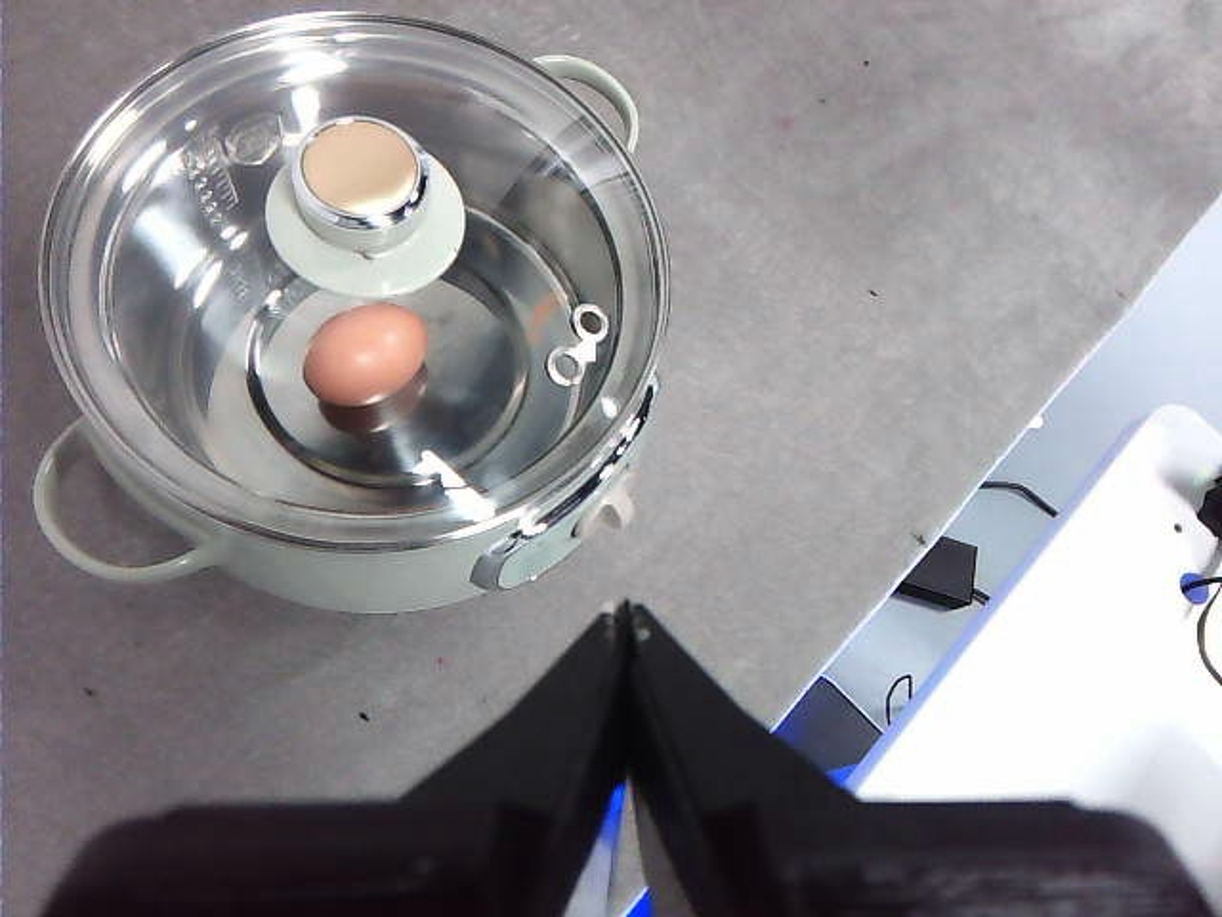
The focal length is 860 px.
Planning a pinch grasp on the egg @ (367, 352): how wide is it? Roughly 6.0 centimetres.
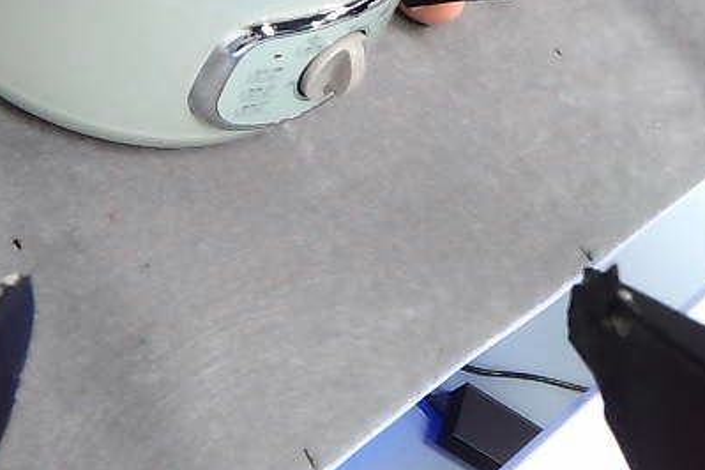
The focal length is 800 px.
Planning a pinch grasp on the knob @ (338, 69): how wide is it? Roughly 3.3 centimetres.
